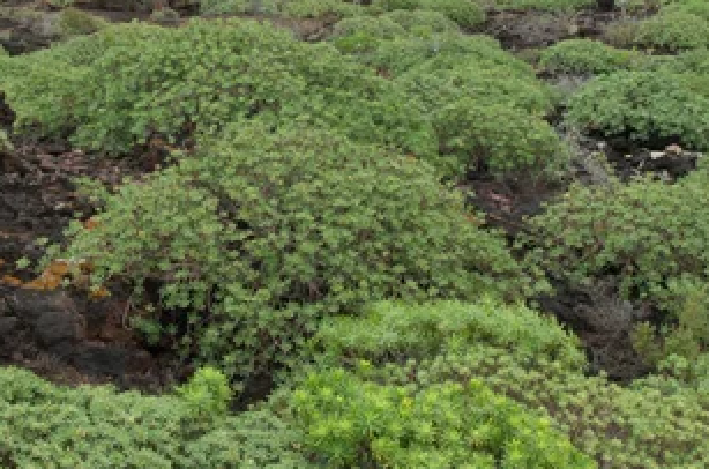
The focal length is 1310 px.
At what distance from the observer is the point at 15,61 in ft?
51.1

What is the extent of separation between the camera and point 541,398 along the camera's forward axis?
23.2 ft

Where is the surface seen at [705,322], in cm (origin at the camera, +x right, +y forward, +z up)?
(225, 870, -56)

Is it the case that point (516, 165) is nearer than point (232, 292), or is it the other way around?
point (232, 292)

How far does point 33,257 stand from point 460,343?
3.29 meters

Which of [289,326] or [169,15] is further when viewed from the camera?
[169,15]

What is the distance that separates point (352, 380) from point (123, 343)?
5.40 feet

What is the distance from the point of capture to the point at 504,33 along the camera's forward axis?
1961 centimetres

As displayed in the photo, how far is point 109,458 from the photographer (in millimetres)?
5858

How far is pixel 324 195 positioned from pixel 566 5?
14222 mm

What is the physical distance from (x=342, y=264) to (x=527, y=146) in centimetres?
410

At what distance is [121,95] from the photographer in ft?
36.6

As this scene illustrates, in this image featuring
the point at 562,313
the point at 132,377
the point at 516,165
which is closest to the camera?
the point at 132,377

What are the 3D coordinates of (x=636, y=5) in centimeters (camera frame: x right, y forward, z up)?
(439, 2091, 358)

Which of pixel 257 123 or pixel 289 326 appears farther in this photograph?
pixel 257 123

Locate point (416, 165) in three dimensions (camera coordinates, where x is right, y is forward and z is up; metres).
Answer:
(0.43, 9.15, 0.48)

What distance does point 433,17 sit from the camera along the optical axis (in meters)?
19.4

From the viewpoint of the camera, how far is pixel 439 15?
19544 mm

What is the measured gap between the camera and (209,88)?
34.6 ft

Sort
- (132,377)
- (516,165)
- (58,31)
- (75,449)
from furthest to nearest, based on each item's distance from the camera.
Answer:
(58,31) > (516,165) > (132,377) > (75,449)

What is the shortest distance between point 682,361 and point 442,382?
5.82 feet

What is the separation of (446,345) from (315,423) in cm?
113

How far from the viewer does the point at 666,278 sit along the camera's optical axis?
9306mm
